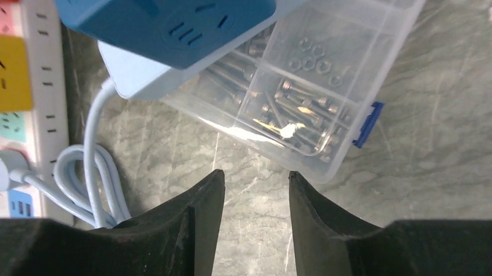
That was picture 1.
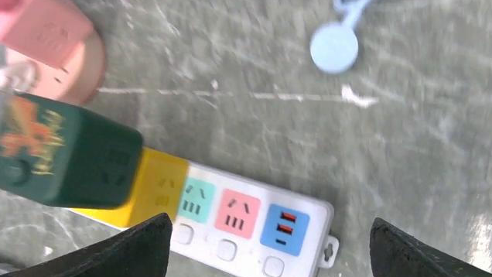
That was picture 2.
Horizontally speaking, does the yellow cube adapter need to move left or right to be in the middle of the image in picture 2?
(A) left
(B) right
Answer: B
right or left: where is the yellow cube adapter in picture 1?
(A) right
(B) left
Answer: B
